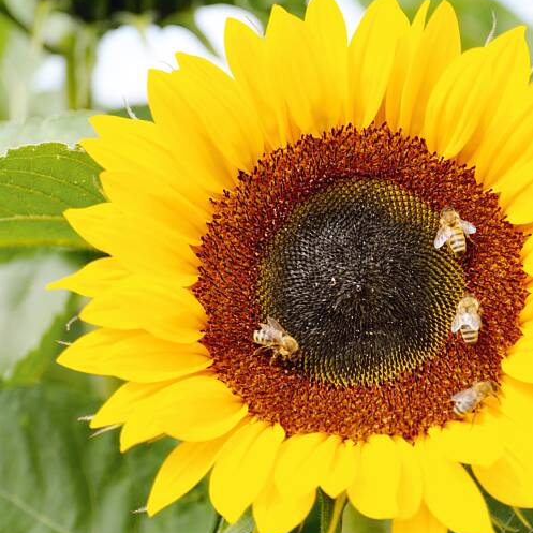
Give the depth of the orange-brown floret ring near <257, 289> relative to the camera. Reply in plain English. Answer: Along the camera's viewing axis, the orange-brown floret ring near <257, 289> is 0.536 meters out.
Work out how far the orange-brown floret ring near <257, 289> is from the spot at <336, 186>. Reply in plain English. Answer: From the orange-brown floret ring near <257, 289> to the spot at <336, 186> it is 0.042 meters.
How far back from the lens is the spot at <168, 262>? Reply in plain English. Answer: Looking through the camera, the spot at <168, 262> is about 0.504 meters away.
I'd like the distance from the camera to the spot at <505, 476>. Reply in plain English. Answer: The spot at <505, 476> appears at a camera distance of 0.461 meters.
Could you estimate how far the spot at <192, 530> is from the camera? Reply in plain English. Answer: In camera coordinates, the spot at <192, 530> has a depth of 0.567 meters.
